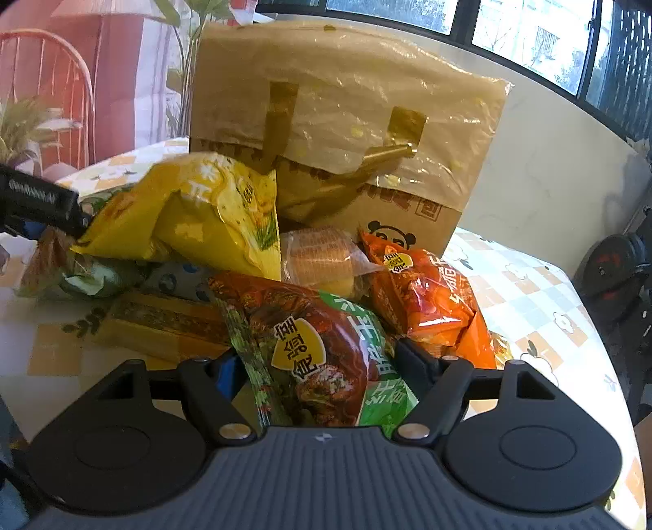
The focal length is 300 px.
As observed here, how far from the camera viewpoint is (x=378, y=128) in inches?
8.87

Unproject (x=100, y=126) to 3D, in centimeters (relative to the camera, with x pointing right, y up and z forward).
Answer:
(-44.4, 28.6, 43.9)

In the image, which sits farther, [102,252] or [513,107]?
[513,107]

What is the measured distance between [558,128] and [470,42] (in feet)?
1.953

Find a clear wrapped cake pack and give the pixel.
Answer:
(322, 257)

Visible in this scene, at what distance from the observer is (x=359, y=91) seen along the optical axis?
213 millimetres

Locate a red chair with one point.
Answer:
[44,73]

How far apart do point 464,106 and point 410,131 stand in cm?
5.0

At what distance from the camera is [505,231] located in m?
1.390

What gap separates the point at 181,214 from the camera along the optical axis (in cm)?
14.8

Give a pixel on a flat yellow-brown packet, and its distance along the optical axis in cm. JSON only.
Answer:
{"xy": [163, 326], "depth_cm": 17.6}

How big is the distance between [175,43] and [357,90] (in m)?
0.585

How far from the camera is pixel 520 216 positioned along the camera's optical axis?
4.321ft

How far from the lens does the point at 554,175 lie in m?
1.140

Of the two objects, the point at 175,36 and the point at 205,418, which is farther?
the point at 175,36

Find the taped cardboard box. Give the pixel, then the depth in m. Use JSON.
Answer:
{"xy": [346, 135], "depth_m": 0.235}

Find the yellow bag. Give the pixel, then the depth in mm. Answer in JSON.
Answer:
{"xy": [203, 211], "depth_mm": 150}

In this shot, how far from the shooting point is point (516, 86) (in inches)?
39.17

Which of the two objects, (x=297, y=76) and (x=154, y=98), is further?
(x=154, y=98)

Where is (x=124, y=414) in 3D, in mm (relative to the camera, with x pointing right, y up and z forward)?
(-45, -33, 53)

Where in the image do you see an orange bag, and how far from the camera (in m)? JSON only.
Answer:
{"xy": [423, 294], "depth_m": 0.185}

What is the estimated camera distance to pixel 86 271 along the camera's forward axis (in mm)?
153

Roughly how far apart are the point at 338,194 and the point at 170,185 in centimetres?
15.3
